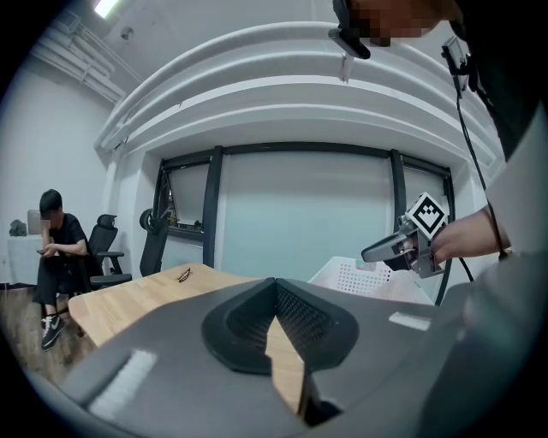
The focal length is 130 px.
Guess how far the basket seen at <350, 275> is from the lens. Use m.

Depth: 0.443 m.

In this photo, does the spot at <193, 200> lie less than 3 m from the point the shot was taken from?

Yes.

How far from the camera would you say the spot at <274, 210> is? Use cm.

The camera is 113.8 cm from the spot at <274, 210>.

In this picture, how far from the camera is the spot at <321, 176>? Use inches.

About 42.4 in from the camera.

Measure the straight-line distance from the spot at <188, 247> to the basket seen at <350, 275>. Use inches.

About 59.9 in.

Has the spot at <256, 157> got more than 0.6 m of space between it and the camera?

Yes.

